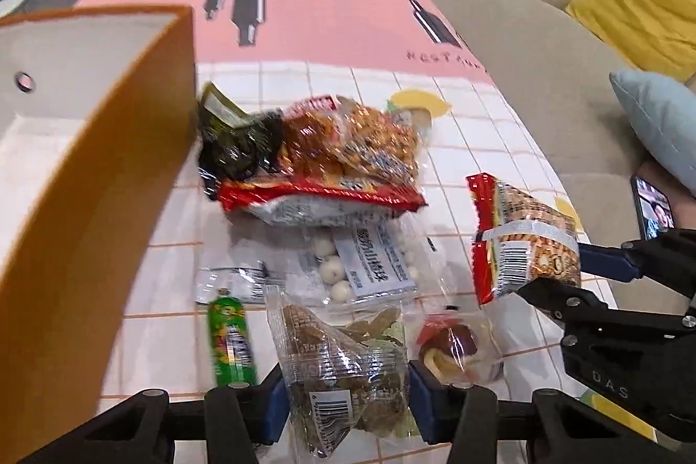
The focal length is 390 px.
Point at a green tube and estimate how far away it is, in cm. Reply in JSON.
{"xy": [232, 341], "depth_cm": 19.6}
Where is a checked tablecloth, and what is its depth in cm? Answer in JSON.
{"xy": [332, 31], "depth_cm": 40.7}
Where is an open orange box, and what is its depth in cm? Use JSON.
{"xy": [69, 199], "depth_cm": 12.6}
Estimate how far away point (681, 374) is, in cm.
10.6
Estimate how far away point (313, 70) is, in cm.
35.6
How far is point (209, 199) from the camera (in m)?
0.258
